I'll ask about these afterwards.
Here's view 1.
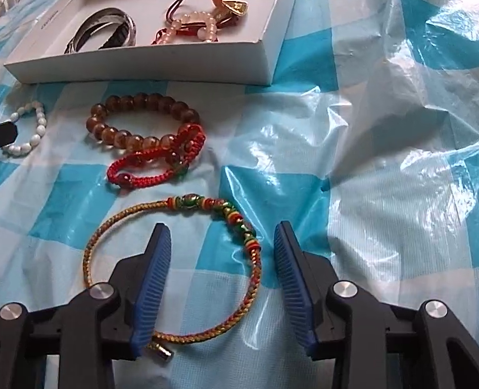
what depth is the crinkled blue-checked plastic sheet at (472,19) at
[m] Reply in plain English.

It's about 0.131 m away.

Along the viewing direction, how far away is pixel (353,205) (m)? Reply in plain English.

0.126 m.

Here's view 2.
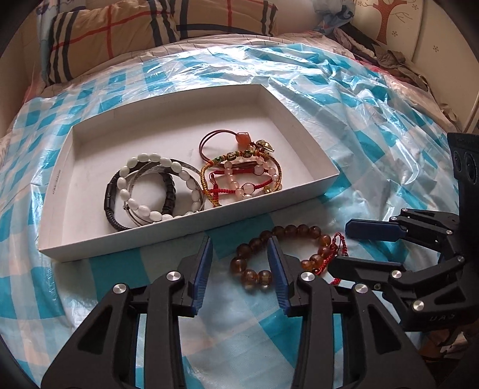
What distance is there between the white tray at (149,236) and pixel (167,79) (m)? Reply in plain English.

Around 0.384 m, point to point.

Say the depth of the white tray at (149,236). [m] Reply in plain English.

Its depth is about 0.122 m.

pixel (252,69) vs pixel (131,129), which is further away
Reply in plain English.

The more distant is pixel (252,69).

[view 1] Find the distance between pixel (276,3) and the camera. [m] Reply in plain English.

It's 0.162 m away.

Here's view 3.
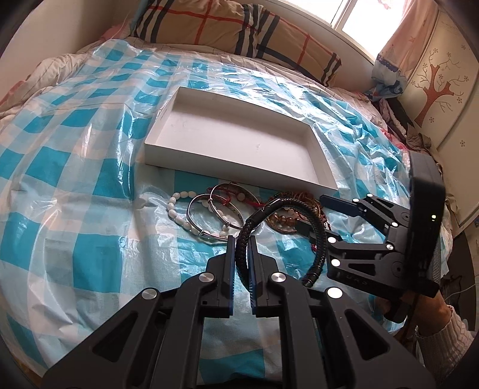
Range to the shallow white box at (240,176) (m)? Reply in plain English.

About 0.239 m.

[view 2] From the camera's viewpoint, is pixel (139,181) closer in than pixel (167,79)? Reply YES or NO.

YES

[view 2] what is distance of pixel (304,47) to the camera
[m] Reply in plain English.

Its depth is about 0.522 m.

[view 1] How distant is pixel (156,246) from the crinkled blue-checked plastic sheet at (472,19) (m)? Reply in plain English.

Around 0.217 m, point to point.

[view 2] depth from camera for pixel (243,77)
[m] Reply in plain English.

Somewhere near 0.319 m.

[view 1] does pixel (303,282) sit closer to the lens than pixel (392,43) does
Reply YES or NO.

YES

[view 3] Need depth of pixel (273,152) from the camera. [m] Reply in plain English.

I'd estimate 0.318 m.

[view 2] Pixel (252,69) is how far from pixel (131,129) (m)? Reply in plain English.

They're about 0.311 m apart.

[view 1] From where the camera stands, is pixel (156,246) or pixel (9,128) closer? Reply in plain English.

pixel (156,246)

